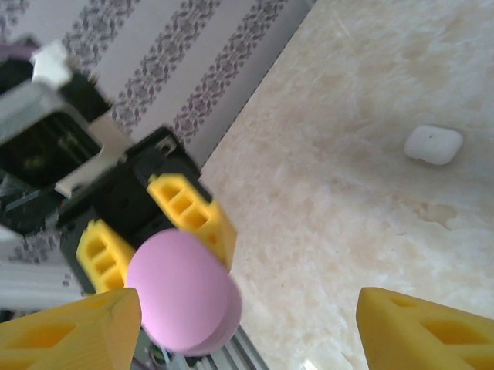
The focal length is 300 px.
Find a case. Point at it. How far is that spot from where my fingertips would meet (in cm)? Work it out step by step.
Where the fingertips would meet: pixel (249, 302), depth ≈ 9.3 cm
Case: pixel (181, 289), depth ≈ 12.9 cm
Forward = object depth - fingertip depth = 12.9 - 9.3 = 3.6 cm
Right of the fingertips ≈ -2.8 cm
Down from the fingertips ≈ 0.8 cm
Distance = √(forward² + right² + down²) = √(3.6² + (-2.8)² + 0.8²) = 4.6 cm
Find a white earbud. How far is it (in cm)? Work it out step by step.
Pixel: (434, 144)
Opposite edges: (428, 162), (438, 126)
Size in pixels = √((438 - 428)² + (162 - 126)²) = 37 px
Real size ≈ 4.6 cm
Distance from the camera = focal length × real size / size in pixels = 300 × 4.6 / 37 = 37.3 cm
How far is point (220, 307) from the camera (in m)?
0.126
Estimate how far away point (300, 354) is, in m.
0.375
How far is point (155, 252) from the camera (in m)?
0.141
